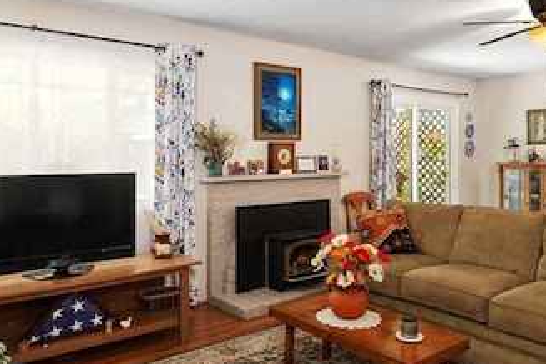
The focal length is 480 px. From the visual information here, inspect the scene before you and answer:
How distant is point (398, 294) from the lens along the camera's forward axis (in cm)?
349

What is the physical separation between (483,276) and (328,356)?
1184mm

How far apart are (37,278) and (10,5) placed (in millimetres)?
1898

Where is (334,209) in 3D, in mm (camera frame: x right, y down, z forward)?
(695, 295, 5326)

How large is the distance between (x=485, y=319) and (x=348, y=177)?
286 centimetres

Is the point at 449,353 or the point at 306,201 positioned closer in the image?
the point at 449,353

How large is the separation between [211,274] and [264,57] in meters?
2.16

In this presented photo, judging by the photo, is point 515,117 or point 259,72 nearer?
point 259,72

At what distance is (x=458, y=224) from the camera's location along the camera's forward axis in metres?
3.94

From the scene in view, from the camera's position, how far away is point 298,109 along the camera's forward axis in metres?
5.05

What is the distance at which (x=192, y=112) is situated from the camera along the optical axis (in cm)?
420

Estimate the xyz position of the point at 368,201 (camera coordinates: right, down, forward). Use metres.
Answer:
(1.11, 0.21, 5.54)

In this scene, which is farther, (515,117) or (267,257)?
(515,117)

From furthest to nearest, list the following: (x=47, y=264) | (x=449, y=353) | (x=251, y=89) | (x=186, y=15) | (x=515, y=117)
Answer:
(x=515, y=117) → (x=251, y=89) → (x=186, y=15) → (x=47, y=264) → (x=449, y=353)

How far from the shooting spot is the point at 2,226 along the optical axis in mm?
3087

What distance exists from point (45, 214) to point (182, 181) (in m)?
1.18

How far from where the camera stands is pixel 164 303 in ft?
12.2

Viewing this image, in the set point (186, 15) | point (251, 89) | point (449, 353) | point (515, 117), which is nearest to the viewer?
point (449, 353)

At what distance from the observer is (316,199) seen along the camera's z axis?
5120 millimetres

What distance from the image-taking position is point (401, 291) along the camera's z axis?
345 cm

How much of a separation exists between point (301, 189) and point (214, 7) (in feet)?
6.82

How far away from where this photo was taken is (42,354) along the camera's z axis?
3068 millimetres

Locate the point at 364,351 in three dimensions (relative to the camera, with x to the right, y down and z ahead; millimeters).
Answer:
(473, 856, 2478)
